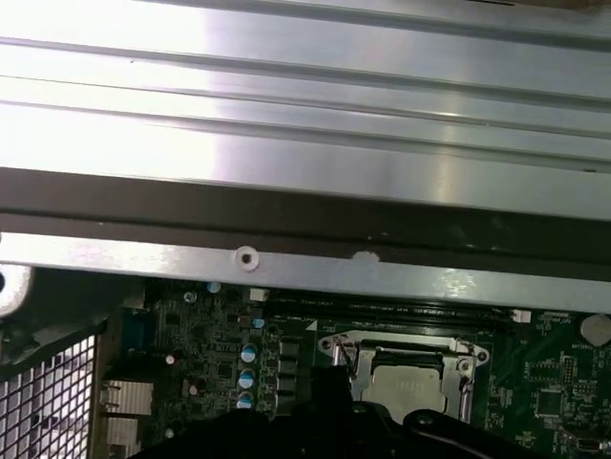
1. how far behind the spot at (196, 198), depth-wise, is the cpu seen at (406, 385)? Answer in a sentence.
The depth of the cpu seen at (406, 385) exceeds that of the spot at (196, 198) by 14.5 cm.
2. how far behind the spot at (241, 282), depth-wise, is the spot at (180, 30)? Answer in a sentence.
The depth of the spot at (180, 30) exceeds that of the spot at (241, 282) by 16.8 cm.
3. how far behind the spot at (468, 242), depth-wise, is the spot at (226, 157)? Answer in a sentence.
The depth of the spot at (226, 157) exceeds that of the spot at (468, 242) by 17.1 cm.
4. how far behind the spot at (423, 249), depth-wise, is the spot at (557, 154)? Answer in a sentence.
The depth of the spot at (557, 154) exceeds that of the spot at (423, 249) by 17.6 cm.
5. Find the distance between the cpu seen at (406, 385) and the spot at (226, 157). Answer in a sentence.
The distance of the cpu seen at (406, 385) from the spot at (226, 157) is about 17.6 cm.
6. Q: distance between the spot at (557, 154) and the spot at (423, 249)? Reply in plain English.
Straight-line distance, the spot at (557, 154) to the spot at (423, 249): 23.5 cm.
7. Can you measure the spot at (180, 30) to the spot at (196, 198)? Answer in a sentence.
The real-world distance between the spot at (180, 30) and the spot at (196, 198) is approximately 21.8 cm.
